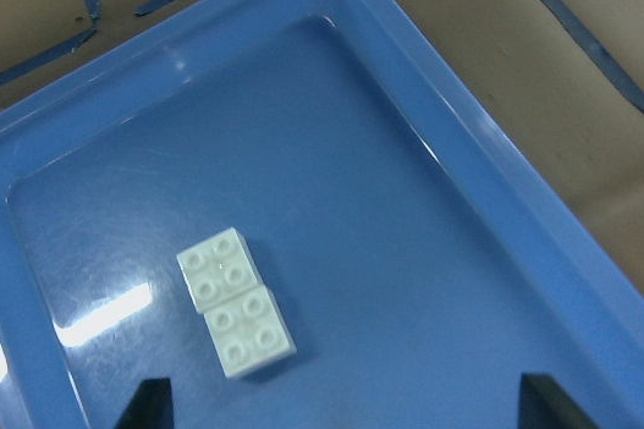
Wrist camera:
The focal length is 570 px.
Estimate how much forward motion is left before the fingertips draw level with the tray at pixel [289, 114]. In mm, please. 171 millimetres
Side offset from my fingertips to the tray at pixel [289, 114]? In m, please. Left 0.019 metres
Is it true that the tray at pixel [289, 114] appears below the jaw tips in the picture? No
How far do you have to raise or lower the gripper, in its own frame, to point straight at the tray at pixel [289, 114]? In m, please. Up 0.079 metres
